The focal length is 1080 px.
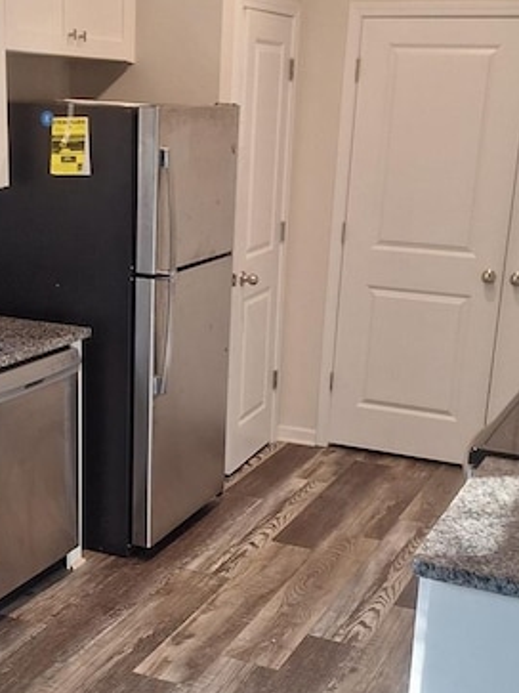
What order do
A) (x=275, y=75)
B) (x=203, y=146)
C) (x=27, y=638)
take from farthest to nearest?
(x=275, y=75)
(x=203, y=146)
(x=27, y=638)

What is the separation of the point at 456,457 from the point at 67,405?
2.30 m

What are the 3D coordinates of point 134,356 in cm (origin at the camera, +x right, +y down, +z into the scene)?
(-44, 4, 377)

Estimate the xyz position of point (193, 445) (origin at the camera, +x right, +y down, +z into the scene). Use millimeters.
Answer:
(-258, 387, 4158)

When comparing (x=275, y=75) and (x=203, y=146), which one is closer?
(x=203, y=146)

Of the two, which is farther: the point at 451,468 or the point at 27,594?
the point at 451,468

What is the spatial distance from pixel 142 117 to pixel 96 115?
172mm

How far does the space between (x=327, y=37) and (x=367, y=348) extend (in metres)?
1.45

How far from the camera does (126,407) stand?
3807 mm

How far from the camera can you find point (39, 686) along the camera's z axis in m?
3.00

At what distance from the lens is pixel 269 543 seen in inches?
164

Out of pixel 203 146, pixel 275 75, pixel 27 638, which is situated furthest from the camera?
pixel 275 75

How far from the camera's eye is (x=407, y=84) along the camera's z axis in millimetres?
4982

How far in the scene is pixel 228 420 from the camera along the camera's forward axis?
187 inches

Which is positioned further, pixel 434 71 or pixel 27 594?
pixel 434 71

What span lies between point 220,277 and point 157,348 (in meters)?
0.55

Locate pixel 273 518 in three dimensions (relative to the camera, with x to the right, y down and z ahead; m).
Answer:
(0.06, 0.71, 4.43)

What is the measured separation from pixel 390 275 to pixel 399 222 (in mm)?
251

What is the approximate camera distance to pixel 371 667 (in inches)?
128

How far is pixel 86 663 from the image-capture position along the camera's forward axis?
3155mm

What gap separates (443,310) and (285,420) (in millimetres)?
973

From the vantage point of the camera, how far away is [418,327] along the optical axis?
517 centimetres

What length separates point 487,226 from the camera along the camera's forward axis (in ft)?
16.3
